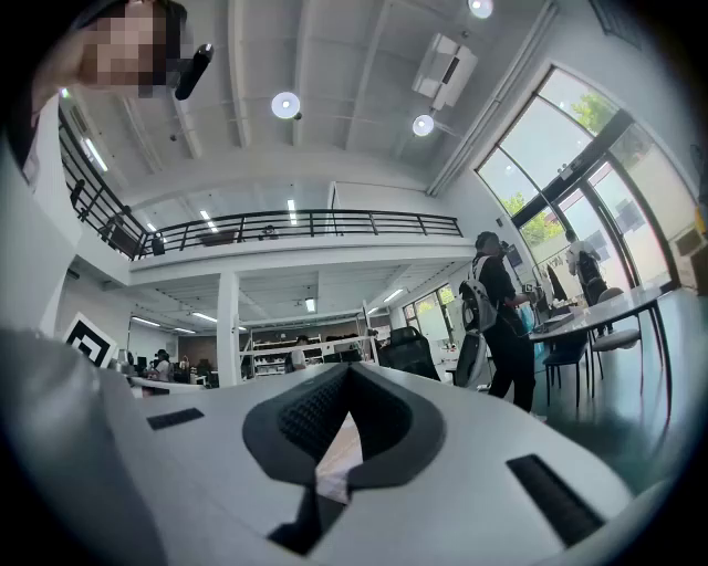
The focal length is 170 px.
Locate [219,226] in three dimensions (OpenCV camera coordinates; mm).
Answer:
(-2570, -1073, 2656)

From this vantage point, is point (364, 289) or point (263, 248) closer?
point (263, 248)

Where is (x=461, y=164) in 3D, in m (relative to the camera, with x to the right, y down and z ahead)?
(2.759, -2.970, 3.278)

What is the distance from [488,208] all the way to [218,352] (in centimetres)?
568.8

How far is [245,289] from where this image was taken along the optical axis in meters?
3.39

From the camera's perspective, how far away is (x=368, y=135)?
3410 mm

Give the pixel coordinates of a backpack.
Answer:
(479, 311)

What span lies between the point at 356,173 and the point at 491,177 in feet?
11.03

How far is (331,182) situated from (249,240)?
100.05 inches

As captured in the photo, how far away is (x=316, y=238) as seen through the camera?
2.62 m

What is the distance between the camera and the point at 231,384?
166.1 centimetres

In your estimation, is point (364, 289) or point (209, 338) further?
point (209, 338)

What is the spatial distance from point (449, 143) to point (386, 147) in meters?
1.74

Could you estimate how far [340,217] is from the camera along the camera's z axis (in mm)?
3272

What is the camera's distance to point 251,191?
4.27 meters

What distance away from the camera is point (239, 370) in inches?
74.24

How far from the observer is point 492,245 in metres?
1.12
